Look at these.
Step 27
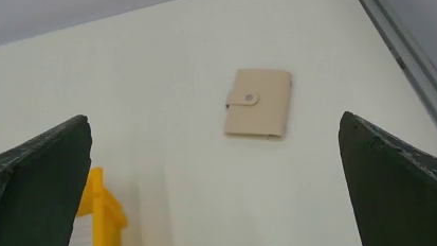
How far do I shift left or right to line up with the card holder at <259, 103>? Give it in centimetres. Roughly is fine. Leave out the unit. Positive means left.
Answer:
-5
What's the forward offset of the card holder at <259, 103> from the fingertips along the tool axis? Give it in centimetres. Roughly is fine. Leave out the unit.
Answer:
24
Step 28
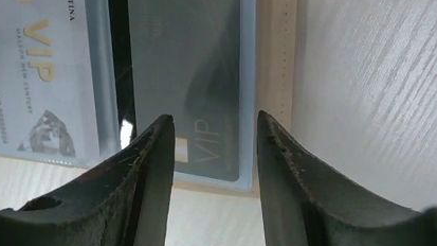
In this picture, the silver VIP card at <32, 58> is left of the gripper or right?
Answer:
left
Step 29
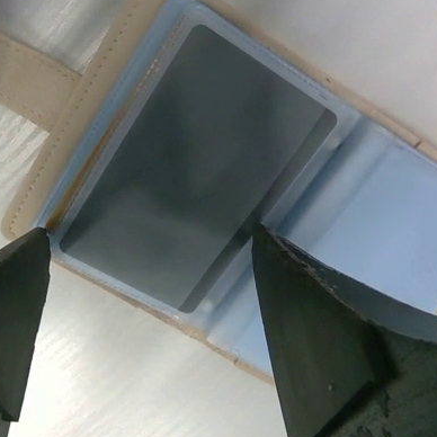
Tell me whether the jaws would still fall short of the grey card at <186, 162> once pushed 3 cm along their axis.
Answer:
Nope.
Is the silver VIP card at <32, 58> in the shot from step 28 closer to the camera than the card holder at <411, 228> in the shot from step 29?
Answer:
Nope.
